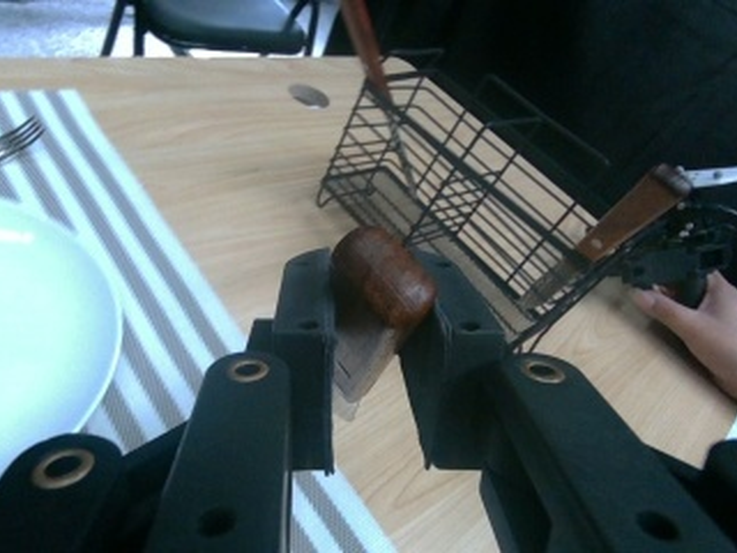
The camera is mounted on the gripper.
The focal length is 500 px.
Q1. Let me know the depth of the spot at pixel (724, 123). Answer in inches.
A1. It's 46.5 in away.

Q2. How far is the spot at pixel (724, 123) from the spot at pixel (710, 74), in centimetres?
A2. Just about 11.3 cm.

